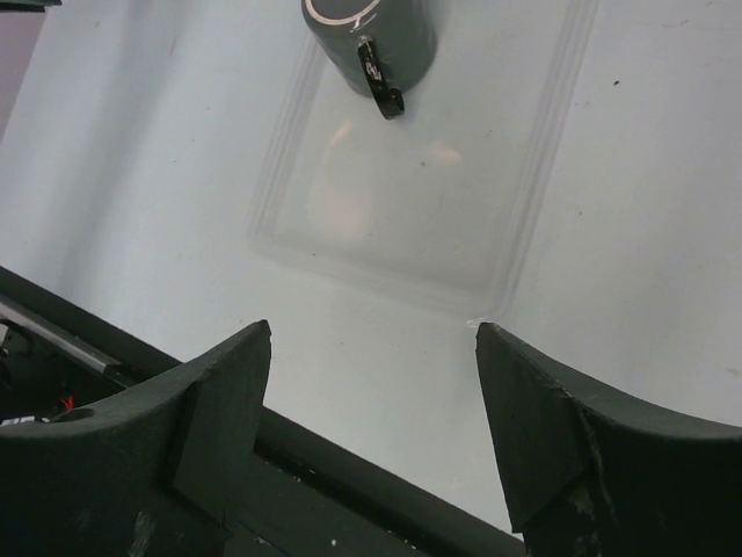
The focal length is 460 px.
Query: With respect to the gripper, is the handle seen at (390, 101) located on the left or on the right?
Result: Right
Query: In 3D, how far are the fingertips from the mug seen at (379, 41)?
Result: Approx. 26.7 centimeters
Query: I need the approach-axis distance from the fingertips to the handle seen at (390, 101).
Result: Approx. 25.1 centimeters
